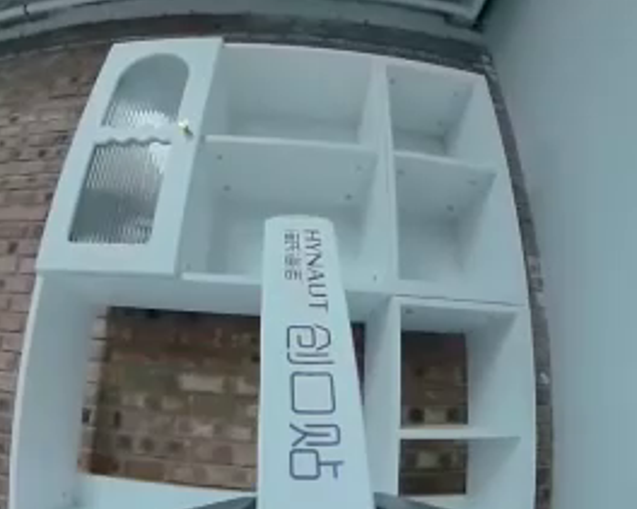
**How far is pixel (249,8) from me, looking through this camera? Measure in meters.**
Close to 1.420 meters.

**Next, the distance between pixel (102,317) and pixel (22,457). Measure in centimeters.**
roughly 43.9 centimeters

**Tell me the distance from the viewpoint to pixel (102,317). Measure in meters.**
It's 0.866 meters away.

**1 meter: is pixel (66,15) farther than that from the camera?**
Yes.

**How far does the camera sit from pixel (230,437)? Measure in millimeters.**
Approximately 790 millimeters.

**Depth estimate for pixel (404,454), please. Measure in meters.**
Depth: 0.823 meters.

